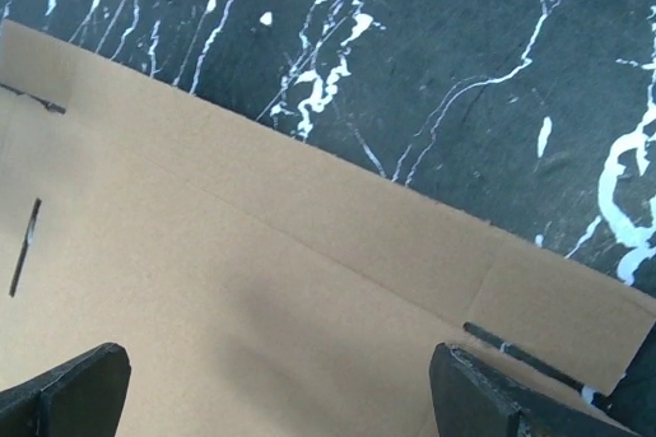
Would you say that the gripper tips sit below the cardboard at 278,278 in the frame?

Yes.

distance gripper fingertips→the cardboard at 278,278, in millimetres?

Looks like 43 mm.

